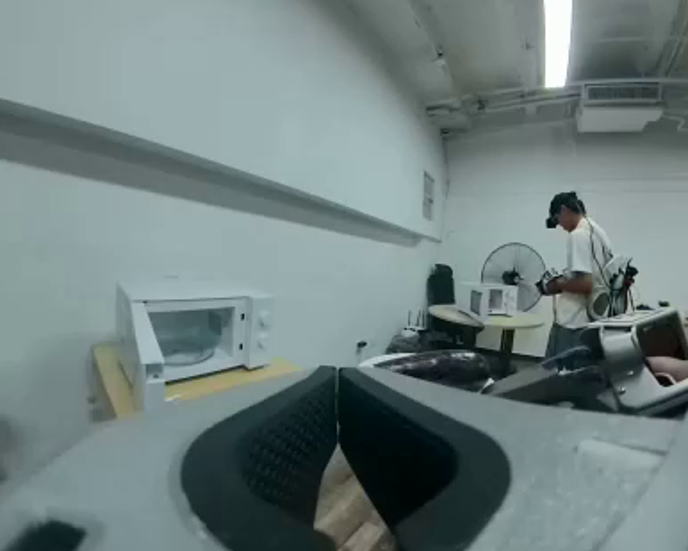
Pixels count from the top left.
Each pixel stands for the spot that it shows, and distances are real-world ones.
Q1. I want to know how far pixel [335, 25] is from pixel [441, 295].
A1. 123.5 inches

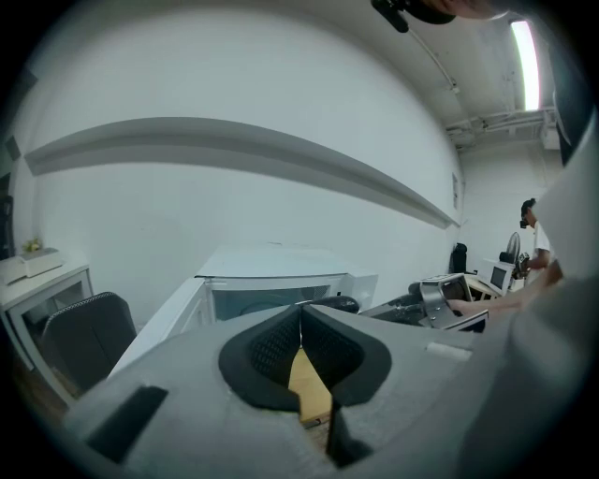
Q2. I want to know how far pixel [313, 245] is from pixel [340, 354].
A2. 29.1 inches

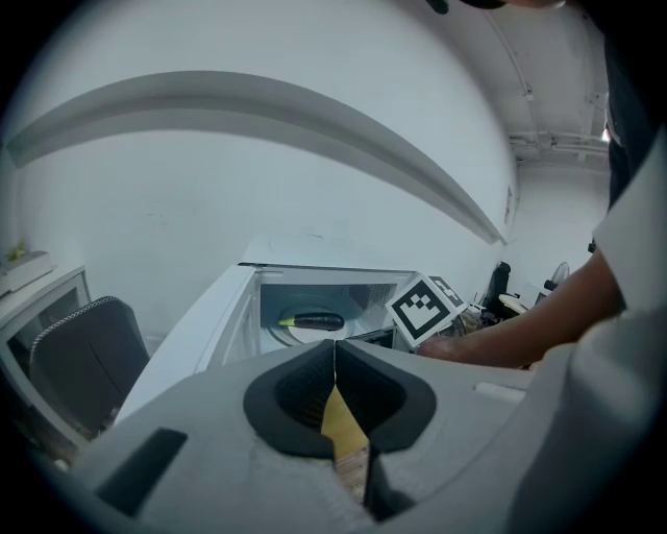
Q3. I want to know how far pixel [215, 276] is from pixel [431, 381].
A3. 28.1 inches

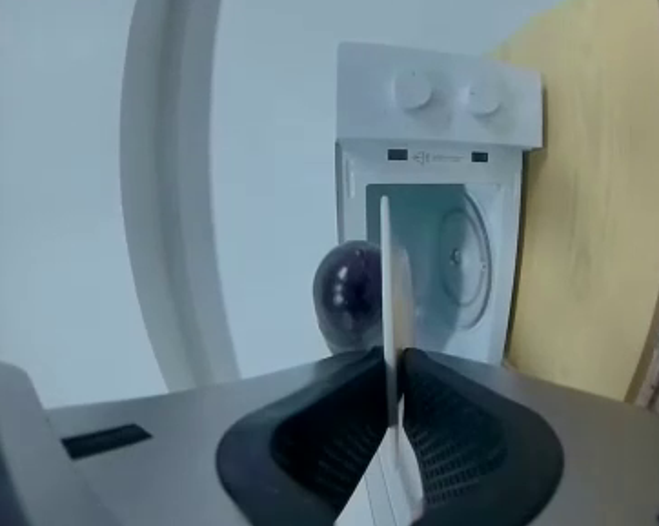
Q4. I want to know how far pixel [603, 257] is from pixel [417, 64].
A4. 10.9 inches

